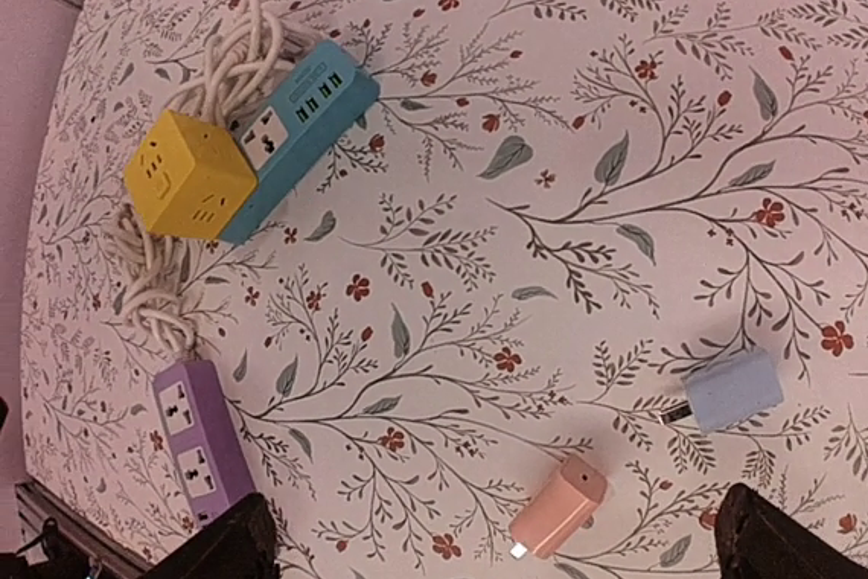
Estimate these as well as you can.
Operator: In image pixel coordinates, with x growing rightward, does the yellow-and-teal cube socket at (326, 93) have a smaller x value than the pink plug at (573, 491)?
A. yes
B. no
Robot: A
Operator: If the pink plug at (573, 491) were pulled directly toward the yellow-and-teal cube socket at (326, 93), would it move to the left or right in the image?
A. right
B. left
Robot: B
